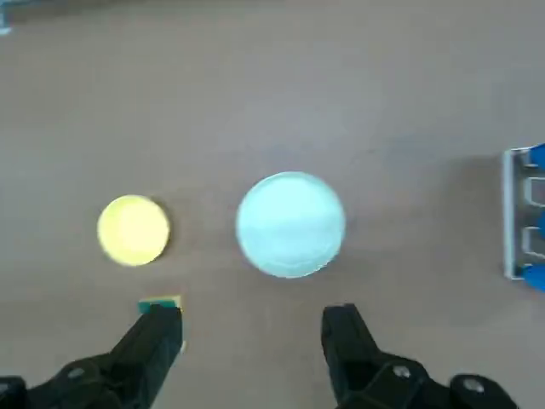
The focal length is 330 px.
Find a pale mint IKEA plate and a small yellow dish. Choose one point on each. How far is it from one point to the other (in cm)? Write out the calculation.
Pale mint IKEA plate: at (290, 216), depth ≈ 58.4 cm
Small yellow dish: at (133, 227), depth ≈ 59.5 cm
Offset in the image plane ≈ 28.6 cm
Depth offset = 59.5 − 58.4 = 1.1 cm
Total distance = √(offset in the image plane² + depth offset²) = √(28.6² + 1.1²) = 28.6 cm
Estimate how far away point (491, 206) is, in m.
0.57
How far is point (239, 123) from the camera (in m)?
0.57
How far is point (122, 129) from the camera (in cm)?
58.2
